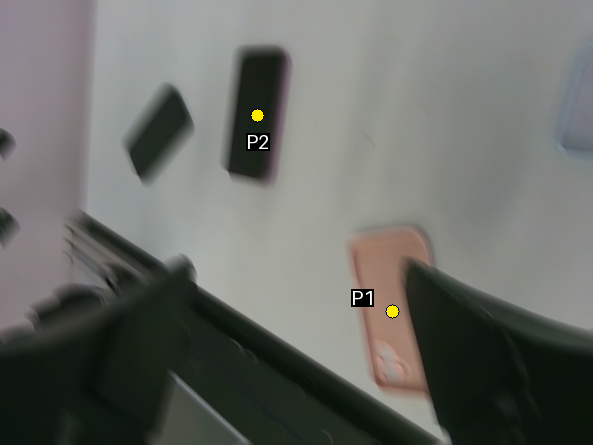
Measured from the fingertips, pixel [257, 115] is 30.4 centimetres away.
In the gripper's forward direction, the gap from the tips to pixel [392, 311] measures 7.1 centimetres.
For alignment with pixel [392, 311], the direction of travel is right.
